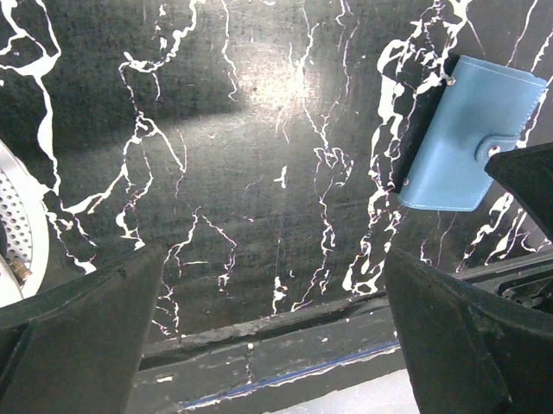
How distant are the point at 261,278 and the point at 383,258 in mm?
111

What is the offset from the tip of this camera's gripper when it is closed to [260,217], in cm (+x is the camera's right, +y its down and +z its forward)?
(-0.9, -1.2, 10.6)

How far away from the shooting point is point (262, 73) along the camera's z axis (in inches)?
7.99

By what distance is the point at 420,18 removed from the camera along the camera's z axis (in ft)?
0.710

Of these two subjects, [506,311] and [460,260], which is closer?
[506,311]

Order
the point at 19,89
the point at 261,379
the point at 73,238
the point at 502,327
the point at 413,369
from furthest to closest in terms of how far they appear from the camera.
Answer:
the point at 261,379 → the point at 73,238 → the point at 19,89 → the point at 413,369 → the point at 502,327

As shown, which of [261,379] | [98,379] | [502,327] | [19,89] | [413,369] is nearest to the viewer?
[502,327]

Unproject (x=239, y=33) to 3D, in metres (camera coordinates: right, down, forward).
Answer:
(-0.018, -0.087, 0.188)

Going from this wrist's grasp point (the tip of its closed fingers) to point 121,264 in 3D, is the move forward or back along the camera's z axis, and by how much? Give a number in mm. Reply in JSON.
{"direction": "back", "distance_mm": 31}

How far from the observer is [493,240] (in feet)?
1.208

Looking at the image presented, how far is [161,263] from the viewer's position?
0.504 ft

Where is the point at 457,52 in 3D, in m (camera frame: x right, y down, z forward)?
(0.116, -0.099, 0.238)

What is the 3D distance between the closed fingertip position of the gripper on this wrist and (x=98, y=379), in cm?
7.4

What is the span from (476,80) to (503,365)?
0.211 m

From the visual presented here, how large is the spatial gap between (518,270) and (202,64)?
0.413 metres

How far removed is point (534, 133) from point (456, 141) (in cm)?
10.4

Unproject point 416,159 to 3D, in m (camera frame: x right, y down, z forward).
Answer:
(0.100, -0.034, 0.264)

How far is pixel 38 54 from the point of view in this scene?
16.5 cm

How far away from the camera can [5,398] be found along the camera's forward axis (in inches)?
2.56

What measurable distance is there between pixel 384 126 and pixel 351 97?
0.117ft

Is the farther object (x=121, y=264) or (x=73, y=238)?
(x=73, y=238)

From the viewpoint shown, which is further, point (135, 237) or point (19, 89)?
point (135, 237)

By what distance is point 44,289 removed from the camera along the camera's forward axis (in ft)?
0.744

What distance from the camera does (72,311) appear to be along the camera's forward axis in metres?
0.086

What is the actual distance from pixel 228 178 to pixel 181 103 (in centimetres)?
5.4

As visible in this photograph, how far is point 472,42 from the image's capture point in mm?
237

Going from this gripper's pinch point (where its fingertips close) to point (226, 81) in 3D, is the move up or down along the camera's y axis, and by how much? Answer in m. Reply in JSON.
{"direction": "up", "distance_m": 0.086}
